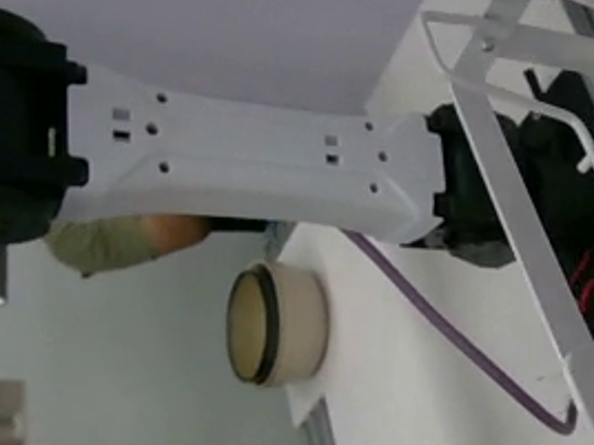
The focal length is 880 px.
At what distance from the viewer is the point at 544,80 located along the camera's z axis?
1.980 feet

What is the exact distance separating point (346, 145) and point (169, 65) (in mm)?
395

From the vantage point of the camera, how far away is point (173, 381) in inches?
85.51

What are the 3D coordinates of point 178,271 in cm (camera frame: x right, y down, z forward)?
(-30.4, 13.2, 235.4)

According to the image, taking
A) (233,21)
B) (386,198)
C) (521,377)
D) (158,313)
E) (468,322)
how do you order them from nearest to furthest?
(386,198) < (521,377) < (468,322) < (233,21) < (158,313)

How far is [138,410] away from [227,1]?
151.5cm

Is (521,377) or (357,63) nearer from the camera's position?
(521,377)

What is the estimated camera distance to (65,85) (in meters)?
0.403

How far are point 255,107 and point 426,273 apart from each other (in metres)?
0.339

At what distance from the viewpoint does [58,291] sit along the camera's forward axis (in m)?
2.215

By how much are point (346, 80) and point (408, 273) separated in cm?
20.4

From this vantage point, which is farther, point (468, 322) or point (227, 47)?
point (227, 47)

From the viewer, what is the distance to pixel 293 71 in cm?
83.6

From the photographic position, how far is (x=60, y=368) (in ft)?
6.902

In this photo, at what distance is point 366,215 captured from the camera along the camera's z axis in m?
0.460

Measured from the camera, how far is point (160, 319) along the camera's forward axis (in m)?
2.258

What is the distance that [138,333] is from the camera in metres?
2.220

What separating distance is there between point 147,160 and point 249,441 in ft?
6.008

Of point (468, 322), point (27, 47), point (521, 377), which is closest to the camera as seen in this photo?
point (27, 47)

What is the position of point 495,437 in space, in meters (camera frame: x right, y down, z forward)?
(0.149, 0.162, 0.635)

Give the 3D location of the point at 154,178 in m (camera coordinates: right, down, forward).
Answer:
(-0.062, -0.019, 0.408)

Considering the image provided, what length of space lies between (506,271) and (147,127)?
1.054ft

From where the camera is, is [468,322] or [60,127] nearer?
[60,127]
